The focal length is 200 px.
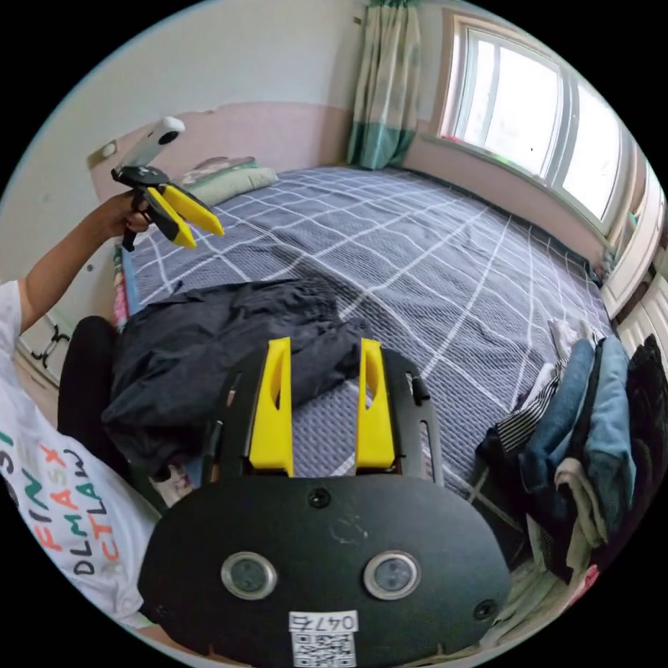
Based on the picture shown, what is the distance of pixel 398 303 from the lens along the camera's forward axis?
0.395 m

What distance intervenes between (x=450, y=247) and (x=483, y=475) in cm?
64.4

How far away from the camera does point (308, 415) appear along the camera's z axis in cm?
26.2

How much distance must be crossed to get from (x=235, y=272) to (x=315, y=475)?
0.430 m

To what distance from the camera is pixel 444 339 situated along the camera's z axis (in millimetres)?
351

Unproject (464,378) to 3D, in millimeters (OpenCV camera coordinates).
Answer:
(225, 75, 302)

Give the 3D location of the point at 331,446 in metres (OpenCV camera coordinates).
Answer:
(-0.003, 0.145, 0.239)

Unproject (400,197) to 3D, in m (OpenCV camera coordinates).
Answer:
(0.322, -0.670, 0.840)

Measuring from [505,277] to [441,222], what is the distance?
1.158 ft

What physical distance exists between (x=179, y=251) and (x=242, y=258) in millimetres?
249

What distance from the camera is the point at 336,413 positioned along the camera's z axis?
266mm

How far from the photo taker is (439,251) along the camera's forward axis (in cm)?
55.3

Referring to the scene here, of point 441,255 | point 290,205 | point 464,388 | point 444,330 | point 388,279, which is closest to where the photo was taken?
point 464,388

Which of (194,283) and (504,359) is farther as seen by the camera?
(194,283)

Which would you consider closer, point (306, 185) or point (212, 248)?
point (212, 248)

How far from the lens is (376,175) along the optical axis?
1.159m

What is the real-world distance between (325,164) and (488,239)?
1.397m

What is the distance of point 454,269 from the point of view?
49.9 cm

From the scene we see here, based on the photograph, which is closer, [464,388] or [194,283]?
[464,388]

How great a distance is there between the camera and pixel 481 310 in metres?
0.404

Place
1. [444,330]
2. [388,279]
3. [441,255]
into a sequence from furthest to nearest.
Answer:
[441,255] > [388,279] > [444,330]

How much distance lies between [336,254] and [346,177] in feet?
3.131

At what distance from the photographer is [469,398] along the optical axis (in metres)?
0.280
